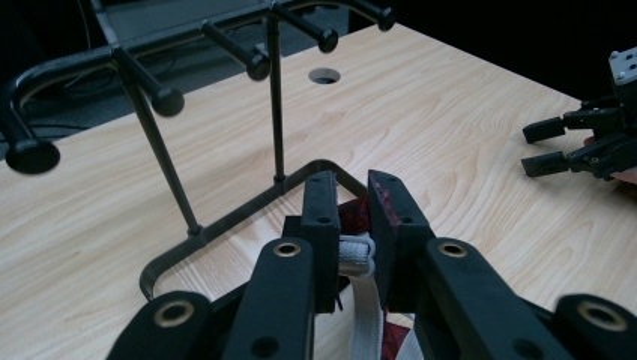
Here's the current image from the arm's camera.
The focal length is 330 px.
1. Give me the depth of the white strap at pixel 356,255.
Roughly 9.4 centimeters from the viewpoint.
2. How distant is the white strap at pixel 356,255 from the surface at 601,224?
Roughly 35.8 centimeters in a straight line.
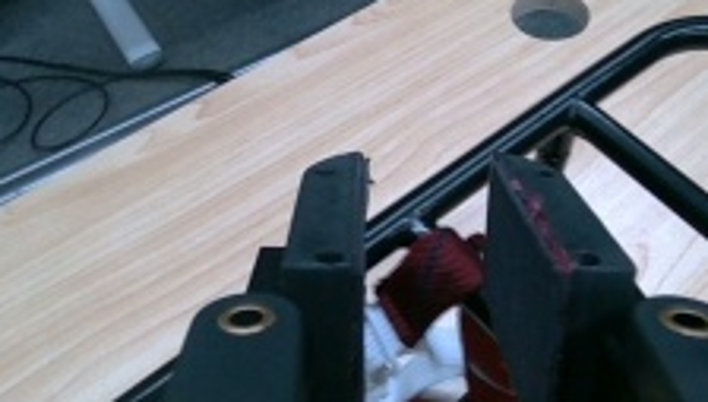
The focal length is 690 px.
3. Give me the depth of the surface at 655,58.
Roughly 14.9 centimeters from the viewpoint.
4. How distant is the surface at 143,197 from the surface at 450,68?
Roughly 19.5 centimeters in a straight line.
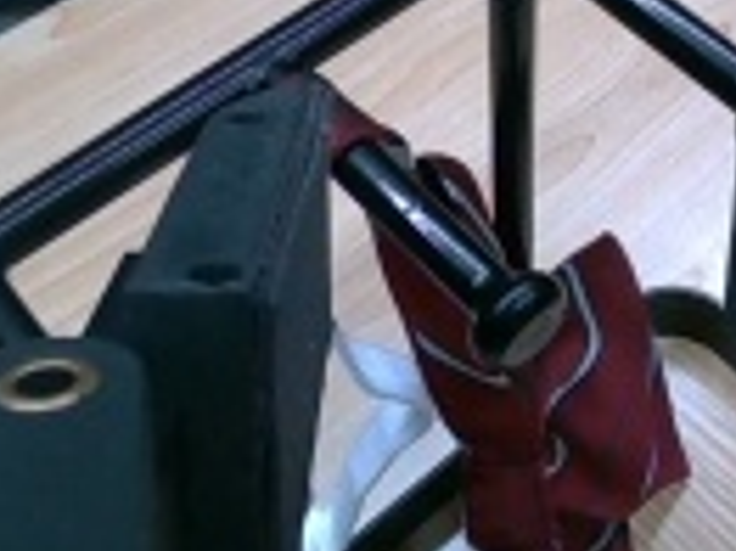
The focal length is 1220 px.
5. Give me the depth of the cloth at pixel 547,514.
Roughly 22.5 centimeters from the viewpoint.
6. How distant is the surface at 429,295 from the cloth at pixel 547,514?
Roughly 6.0 centimeters in a straight line.
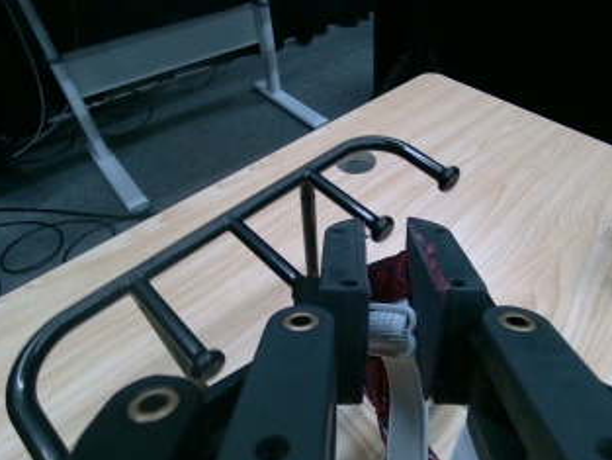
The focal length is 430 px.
7. Give me the depth of the surface at 409,177.
Roughly 48.4 centimeters from the viewpoint.
8. How distant is the surface at 603,322 from the surface at 104,257?
Roughly 46.2 centimeters in a straight line.
